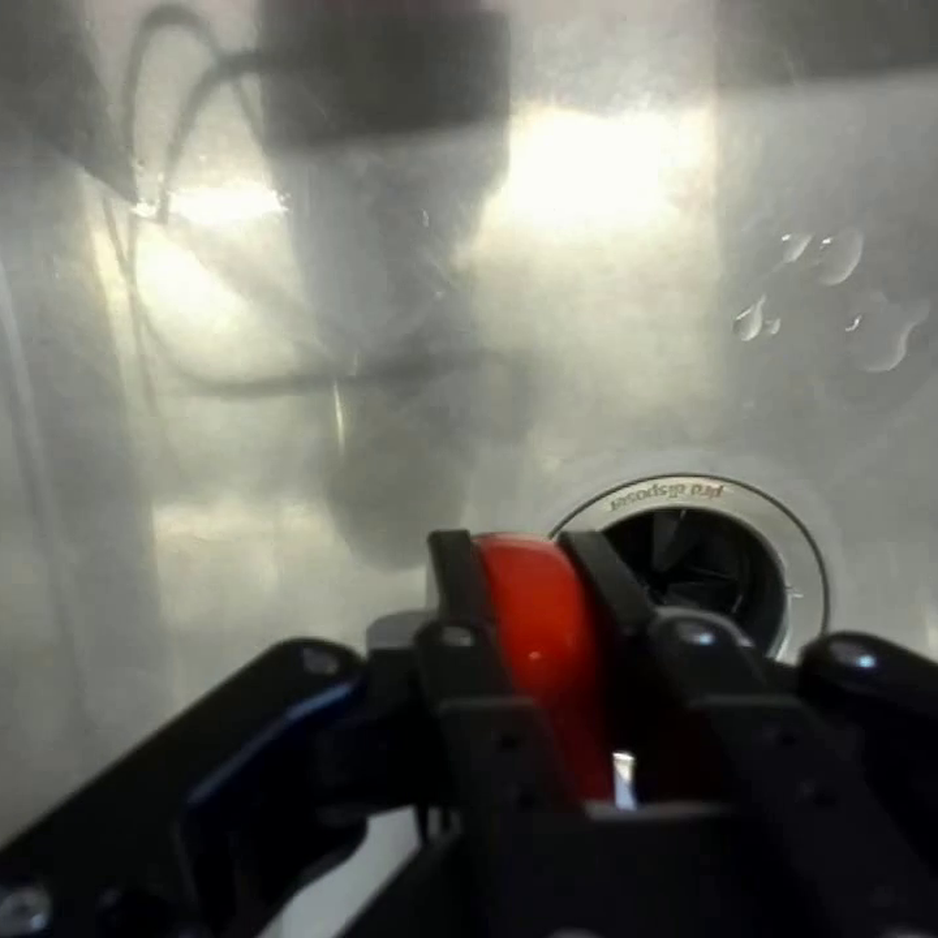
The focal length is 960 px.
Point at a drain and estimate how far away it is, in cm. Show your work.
Pixel: (706, 538)
Endpoints: (599, 498), (825, 600)
Apparent size = sqrt((825 - 599)^2 + (600 - 498)^2) = 248 px
Real size: about 9.7 cm
Distance from the camera = focal length * real size / apparent size = 960 * 9.7 / 248 = 37.5 cm
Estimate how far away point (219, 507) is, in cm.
34.8
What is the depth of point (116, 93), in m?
0.301
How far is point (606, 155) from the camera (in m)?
0.306
